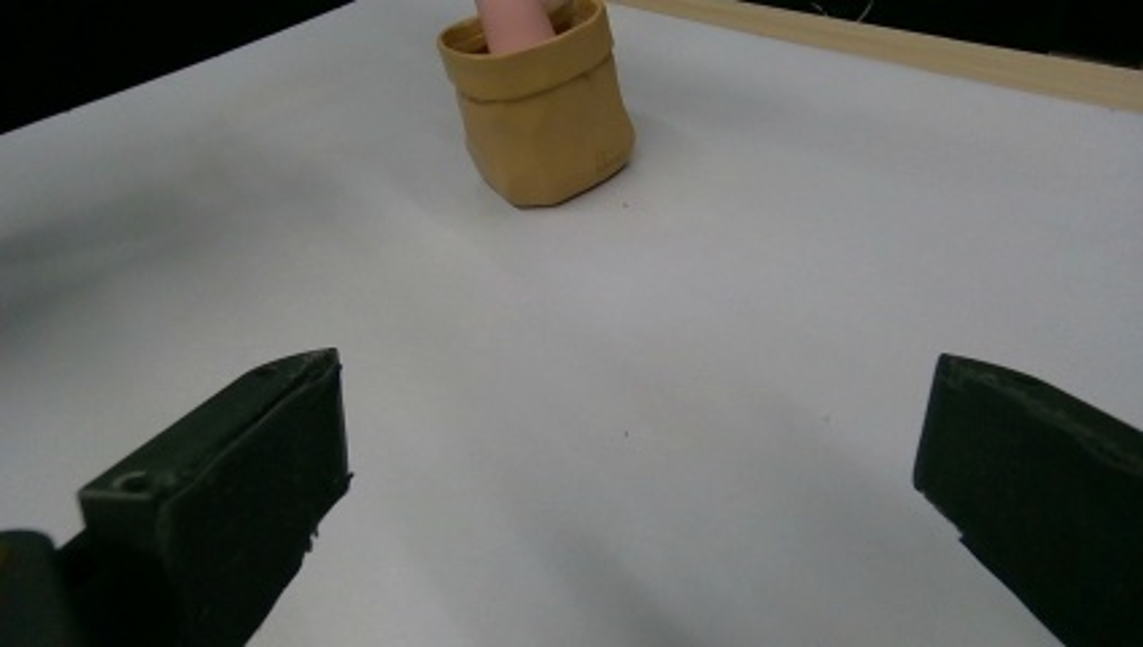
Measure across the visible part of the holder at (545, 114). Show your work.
True size ≈ 7.3 cm
Edges: (465, 122), (617, 88)
Apparent size = √((617 - 465)² + (122 - 88)²) = 156 px
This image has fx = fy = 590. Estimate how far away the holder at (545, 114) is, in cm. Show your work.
Distance = focal length × true size / apparent size = 590 × 7.3 / 156 = 27.6 cm
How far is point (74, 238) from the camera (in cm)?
34.7
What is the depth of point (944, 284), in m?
0.218
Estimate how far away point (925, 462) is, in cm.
8.1
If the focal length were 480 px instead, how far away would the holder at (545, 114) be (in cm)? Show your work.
Distance = focal length × true size / apparent size = 480 × 7.3 / 156 = 22.5 cm
